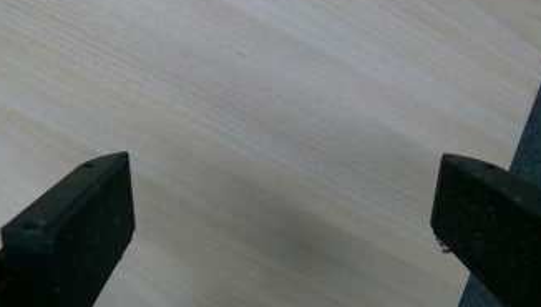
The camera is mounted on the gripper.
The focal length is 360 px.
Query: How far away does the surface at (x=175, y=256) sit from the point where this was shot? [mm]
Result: 138 millimeters
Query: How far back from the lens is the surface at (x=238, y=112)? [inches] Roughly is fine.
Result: 6 inches
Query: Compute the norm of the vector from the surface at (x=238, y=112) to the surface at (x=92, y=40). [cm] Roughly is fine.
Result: 7 centimeters
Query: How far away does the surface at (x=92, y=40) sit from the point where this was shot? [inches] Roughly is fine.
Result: 6 inches
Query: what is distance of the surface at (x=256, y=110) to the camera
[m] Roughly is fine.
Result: 0.15 meters
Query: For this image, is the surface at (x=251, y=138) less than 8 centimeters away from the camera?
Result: no
